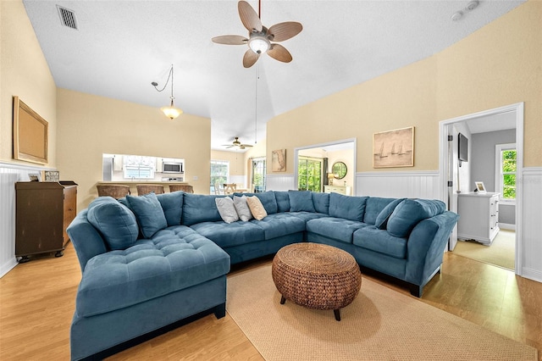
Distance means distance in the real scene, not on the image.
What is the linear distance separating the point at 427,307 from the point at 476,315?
1.18ft

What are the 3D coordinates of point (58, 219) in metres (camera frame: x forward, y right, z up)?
(2.87, -2.98, -0.55)

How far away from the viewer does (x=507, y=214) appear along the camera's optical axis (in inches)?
194

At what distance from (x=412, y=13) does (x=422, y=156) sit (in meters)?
2.14

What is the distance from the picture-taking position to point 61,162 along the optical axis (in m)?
4.81

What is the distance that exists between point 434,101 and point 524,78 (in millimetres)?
971

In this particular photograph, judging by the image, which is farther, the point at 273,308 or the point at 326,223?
the point at 326,223

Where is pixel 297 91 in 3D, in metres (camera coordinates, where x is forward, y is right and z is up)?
(5.19, 0.68, 2.24)

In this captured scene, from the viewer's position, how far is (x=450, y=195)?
3447mm

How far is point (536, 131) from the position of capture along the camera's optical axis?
2465 mm

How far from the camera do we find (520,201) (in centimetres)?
256

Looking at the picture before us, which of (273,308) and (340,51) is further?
(340,51)

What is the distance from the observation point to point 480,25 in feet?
9.37

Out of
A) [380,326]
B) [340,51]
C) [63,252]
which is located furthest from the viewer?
[340,51]

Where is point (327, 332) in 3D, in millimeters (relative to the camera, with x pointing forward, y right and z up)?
(1504, 413, -1116)

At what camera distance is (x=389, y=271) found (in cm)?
224

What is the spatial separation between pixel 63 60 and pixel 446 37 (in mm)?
6774

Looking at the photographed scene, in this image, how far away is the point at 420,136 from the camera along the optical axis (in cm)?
360

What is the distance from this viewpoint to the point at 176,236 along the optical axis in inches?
86.6

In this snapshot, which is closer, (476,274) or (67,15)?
(476,274)

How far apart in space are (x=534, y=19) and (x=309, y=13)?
2.71 metres

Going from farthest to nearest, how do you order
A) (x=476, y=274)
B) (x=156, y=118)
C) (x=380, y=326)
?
(x=156, y=118)
(x=476, y=274)
(x=380, y=326)

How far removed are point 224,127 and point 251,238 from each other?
583 centimetres
